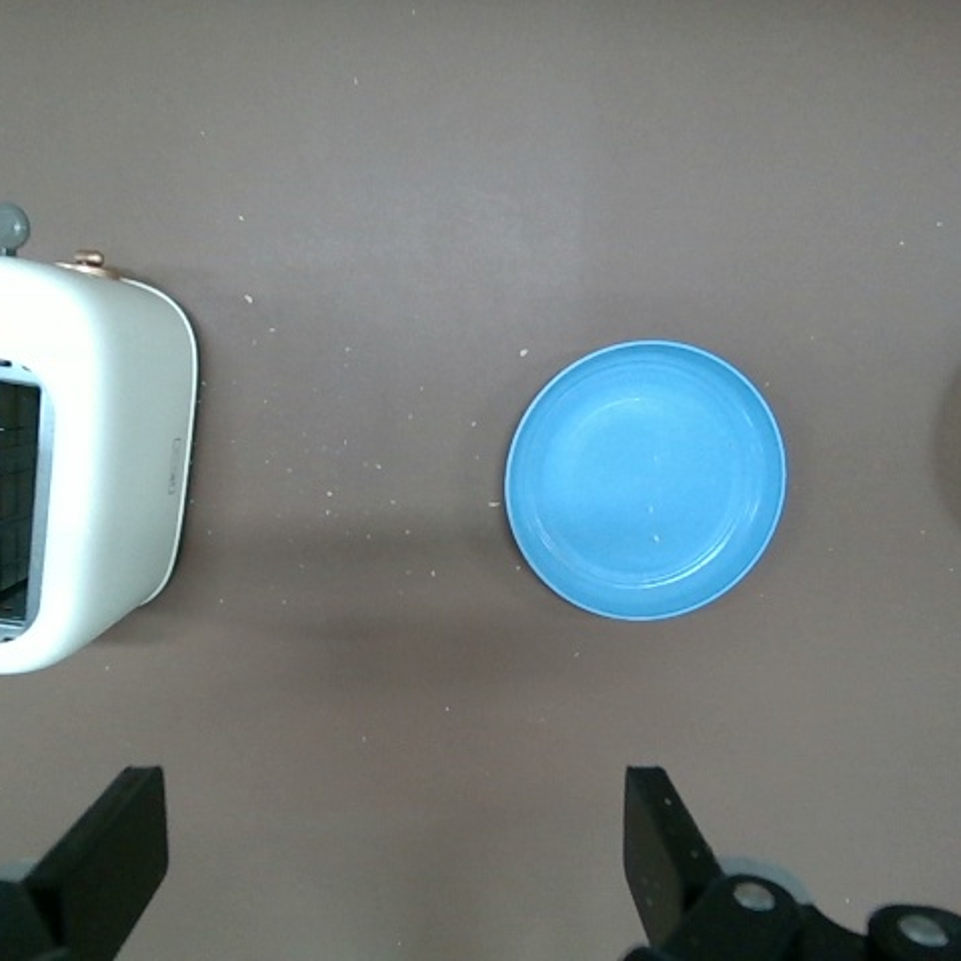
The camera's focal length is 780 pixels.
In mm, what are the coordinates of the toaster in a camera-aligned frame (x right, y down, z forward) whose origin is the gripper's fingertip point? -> [-182, -128, 225]
